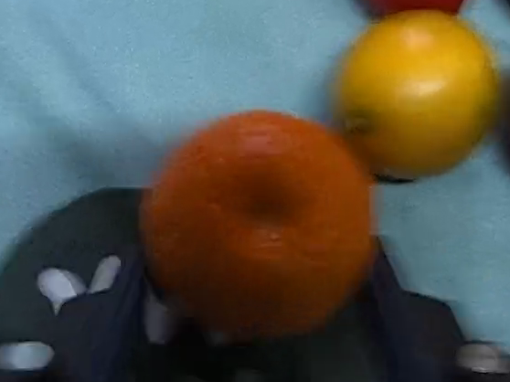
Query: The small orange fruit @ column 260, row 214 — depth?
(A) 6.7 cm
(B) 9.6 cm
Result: (B) 9.6 cm
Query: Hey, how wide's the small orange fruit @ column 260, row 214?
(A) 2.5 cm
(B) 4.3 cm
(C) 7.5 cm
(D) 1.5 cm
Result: (B) 4.3 cm
